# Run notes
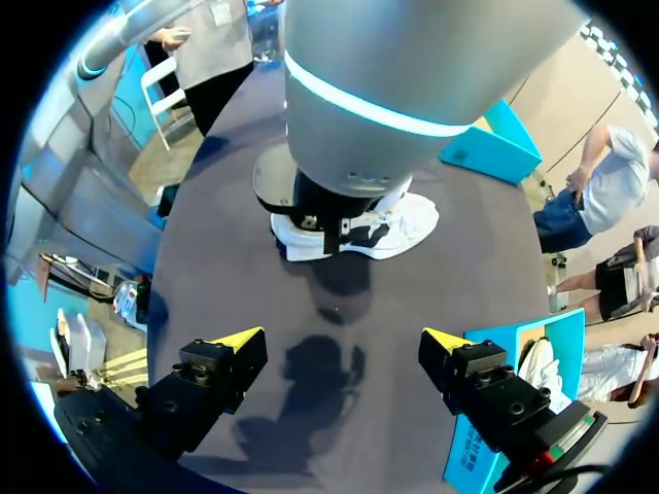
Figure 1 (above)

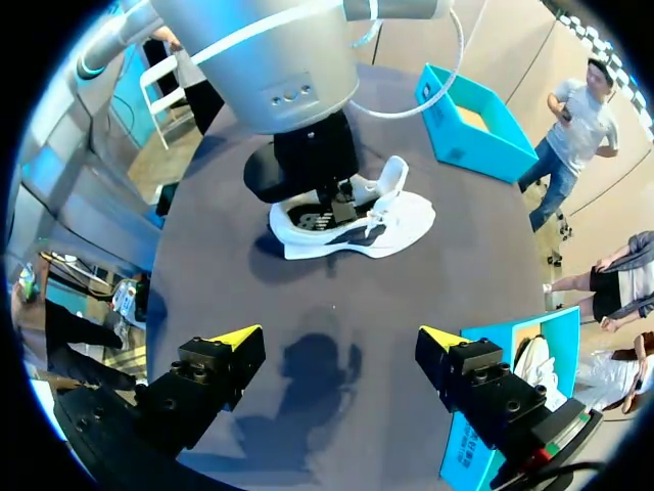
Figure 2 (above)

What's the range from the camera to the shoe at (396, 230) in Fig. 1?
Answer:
roughly 13.5 inches
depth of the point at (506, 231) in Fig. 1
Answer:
roughly 17.2 inches
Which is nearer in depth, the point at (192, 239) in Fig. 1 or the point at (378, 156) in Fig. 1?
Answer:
the point at (378, 156) in Fig. 1
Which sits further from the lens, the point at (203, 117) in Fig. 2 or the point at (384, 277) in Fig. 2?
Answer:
the point at (203, 117) in Fig. 2
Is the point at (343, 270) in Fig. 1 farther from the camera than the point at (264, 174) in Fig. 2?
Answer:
yep
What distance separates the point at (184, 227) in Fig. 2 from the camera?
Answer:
roughly 14.6 inches
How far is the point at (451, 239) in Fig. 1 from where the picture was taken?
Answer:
roughly 16.2 inches
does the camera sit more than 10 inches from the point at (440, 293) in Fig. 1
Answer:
yep
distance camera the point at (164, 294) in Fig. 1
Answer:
roughly 12.7 inches
